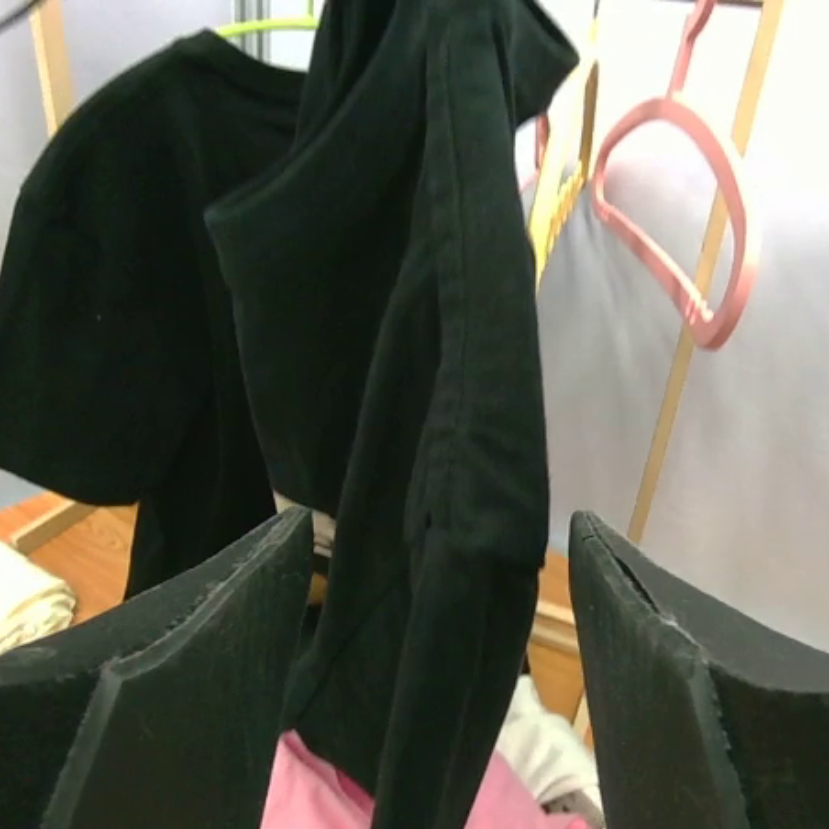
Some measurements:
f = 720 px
Operator: How far forward is the pink garment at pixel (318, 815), measured from the fingertips along where the gripper points?
Robot: approximately 0.6 centimetres
Operator: Tell me whether the pink garment is left or right of the end effector.
Robot: left
